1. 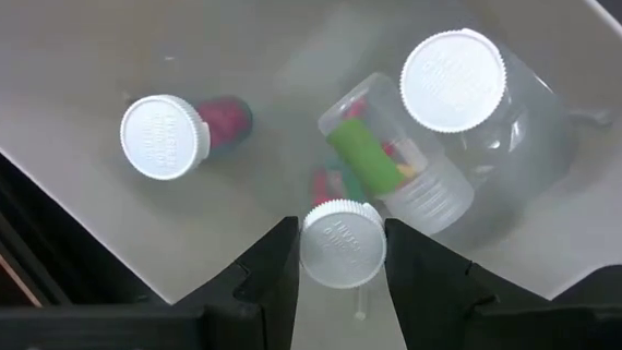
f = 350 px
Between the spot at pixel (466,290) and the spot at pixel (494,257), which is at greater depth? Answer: The spot at pixel (494,257).
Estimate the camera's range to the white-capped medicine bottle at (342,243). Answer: 10.1 centimeters.
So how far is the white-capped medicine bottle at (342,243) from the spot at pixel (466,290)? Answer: 4.2 centimeters.
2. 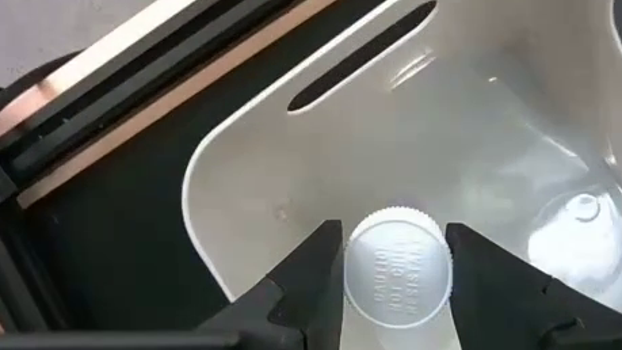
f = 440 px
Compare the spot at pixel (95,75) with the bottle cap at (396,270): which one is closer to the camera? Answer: The bottle cap at (396,270).
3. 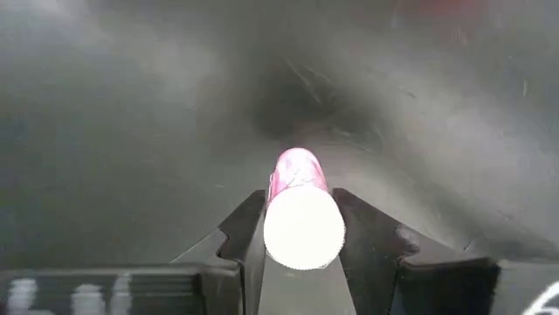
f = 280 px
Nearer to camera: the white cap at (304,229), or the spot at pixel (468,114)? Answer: The white cap at (304,229).
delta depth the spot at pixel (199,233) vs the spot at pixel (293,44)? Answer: 4.2 centimeters.
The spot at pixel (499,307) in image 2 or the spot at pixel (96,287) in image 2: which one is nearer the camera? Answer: The spot at pixel (499,307) in image 2.
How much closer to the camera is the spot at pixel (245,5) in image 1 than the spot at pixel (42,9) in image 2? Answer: 105.6 centimeters.
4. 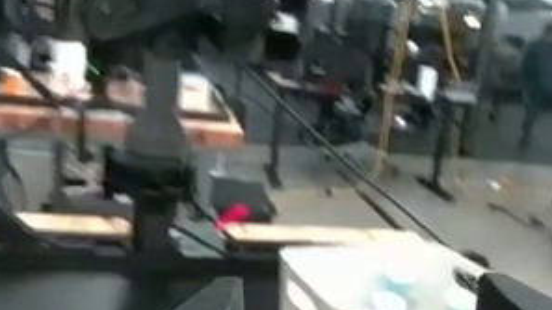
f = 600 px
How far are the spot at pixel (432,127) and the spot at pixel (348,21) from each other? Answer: 108.5 centimeters.
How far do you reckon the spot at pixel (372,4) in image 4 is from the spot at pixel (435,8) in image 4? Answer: 49.8 centimeters.
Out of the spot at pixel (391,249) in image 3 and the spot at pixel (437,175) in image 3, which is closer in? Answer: The spot at pixel (391,249) in image 3.
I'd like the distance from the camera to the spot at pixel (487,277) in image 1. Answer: 6.8 centimeters.
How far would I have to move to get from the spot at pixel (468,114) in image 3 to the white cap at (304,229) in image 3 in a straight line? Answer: 14.3 centimeters.
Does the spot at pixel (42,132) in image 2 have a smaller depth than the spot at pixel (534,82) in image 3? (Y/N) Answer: N.
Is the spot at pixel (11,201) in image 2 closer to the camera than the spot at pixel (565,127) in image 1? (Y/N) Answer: N.
